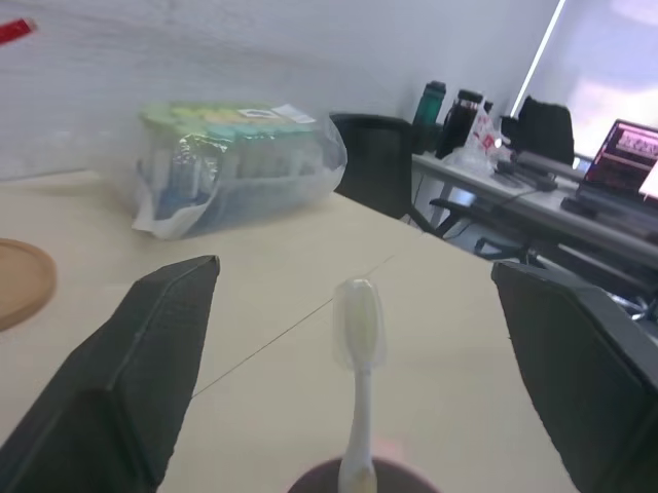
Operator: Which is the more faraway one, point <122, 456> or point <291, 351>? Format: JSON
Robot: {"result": "point <291, 351>"}
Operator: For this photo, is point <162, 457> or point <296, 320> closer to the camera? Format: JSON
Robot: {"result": "point <162, 457>"}
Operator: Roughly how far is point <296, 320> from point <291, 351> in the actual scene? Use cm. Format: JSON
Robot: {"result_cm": 4.6}
